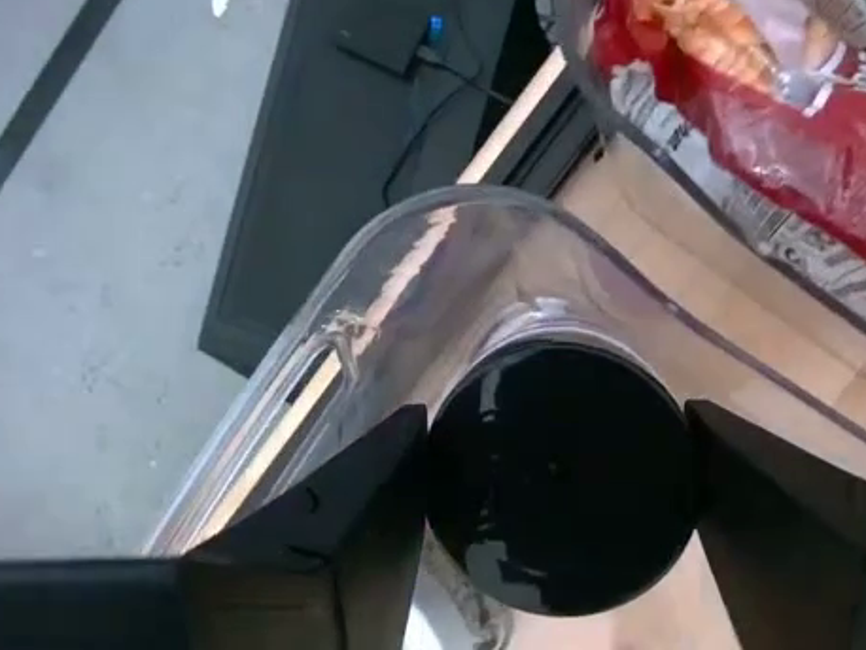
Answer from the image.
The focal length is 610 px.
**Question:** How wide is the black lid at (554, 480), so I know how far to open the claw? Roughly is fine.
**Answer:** 4 cm

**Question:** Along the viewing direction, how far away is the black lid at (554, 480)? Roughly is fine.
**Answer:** 9 cm

